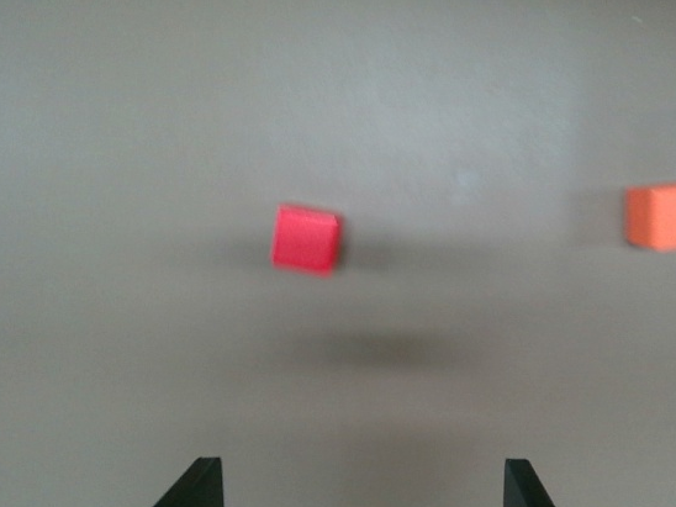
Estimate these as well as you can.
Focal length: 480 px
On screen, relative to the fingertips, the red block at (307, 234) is higher.
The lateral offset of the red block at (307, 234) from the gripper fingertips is 6.2 centimetres to the left.
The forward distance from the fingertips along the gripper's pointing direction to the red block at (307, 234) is 23.7 centimetres.
